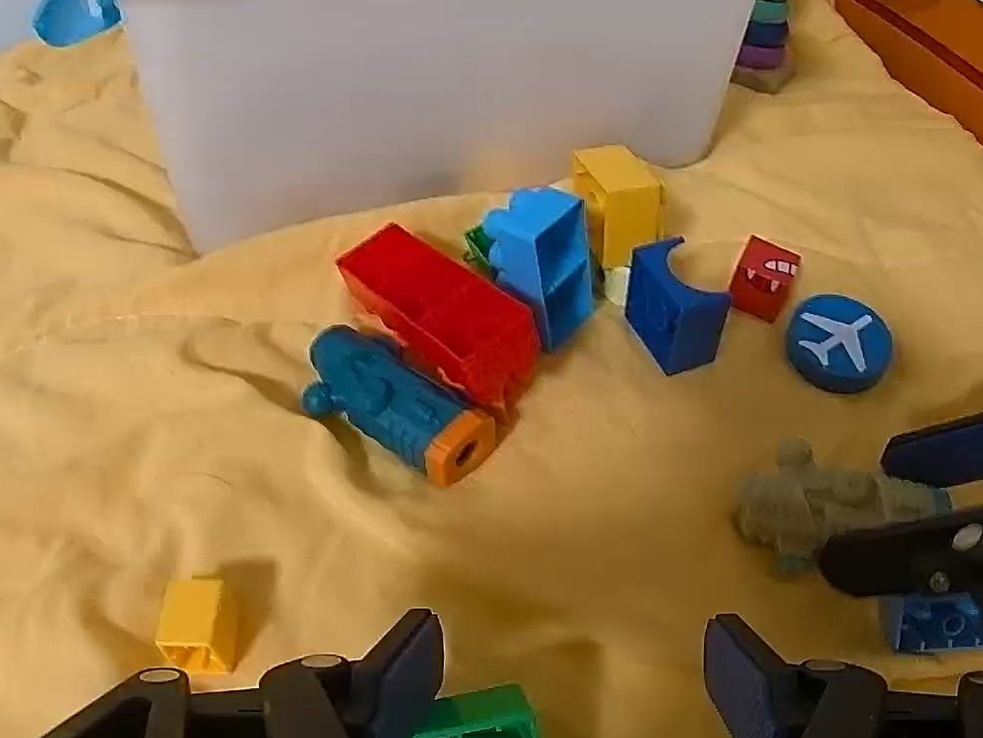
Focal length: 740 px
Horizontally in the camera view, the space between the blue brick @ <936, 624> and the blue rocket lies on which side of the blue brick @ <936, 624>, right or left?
left
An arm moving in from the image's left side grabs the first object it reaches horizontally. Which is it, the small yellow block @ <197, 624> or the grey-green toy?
the small yellow block
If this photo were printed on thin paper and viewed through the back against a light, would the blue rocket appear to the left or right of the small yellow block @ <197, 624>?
left
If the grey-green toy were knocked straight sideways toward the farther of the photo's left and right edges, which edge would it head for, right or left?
left
